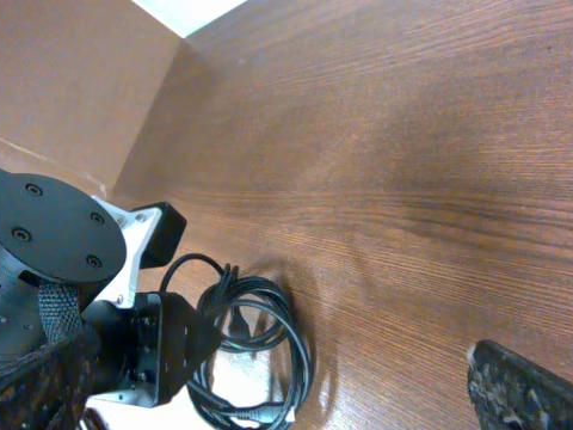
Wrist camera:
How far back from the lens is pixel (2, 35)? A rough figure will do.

0.74 meters.

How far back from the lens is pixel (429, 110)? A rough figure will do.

0.33 meters.

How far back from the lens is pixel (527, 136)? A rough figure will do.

0.26 meters.

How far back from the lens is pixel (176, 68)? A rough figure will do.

0.90 meters.

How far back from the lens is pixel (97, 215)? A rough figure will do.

0.17 meters.

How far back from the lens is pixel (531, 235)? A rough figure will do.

0.23 meters.

